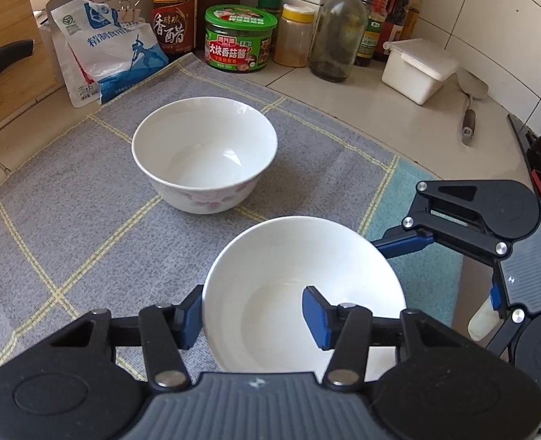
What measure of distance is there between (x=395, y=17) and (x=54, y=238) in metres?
0.64

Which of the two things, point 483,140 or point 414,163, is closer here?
point 414,163

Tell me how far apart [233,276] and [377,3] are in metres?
0.50

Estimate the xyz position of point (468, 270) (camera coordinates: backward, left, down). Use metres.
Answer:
(-0.253, -0.207, 0.052)

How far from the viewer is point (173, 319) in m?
0.11

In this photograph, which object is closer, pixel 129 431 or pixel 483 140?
pixel 129 431

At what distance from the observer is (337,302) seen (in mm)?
182

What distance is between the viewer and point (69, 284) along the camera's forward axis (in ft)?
0.58

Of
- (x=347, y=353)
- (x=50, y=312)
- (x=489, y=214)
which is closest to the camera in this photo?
(x=347, y=353)

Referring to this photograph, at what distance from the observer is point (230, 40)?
341 mm

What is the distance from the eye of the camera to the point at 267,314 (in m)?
0.17

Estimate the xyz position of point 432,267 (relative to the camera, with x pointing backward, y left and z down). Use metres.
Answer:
(-0.238, -0.149, 0.043)

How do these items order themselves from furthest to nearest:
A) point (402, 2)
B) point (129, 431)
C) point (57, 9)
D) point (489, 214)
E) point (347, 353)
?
point (402, 2) > point (57, 9) > point (489, 214) > point (347, 353) > point (129, 431)

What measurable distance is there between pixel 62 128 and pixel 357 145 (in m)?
0.35

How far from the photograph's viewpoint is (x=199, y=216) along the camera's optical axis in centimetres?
23.0

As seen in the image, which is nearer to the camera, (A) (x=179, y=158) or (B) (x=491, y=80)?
(A) (x=179, y=158)

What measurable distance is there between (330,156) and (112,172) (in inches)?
8.52

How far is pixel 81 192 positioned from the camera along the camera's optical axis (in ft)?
0.73

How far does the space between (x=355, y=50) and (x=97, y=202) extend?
0.40 meters

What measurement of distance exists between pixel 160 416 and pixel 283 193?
0.23 meters

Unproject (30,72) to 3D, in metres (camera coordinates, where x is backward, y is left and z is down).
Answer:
(-0.205, 0.254, -0.160)

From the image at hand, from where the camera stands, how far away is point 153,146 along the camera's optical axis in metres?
0.22

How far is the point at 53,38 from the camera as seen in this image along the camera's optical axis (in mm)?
242
